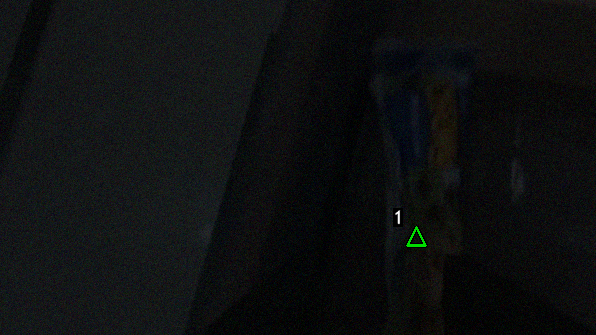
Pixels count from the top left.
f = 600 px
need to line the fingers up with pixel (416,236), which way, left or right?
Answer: right
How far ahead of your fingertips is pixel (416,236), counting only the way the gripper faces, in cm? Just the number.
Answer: 9.0
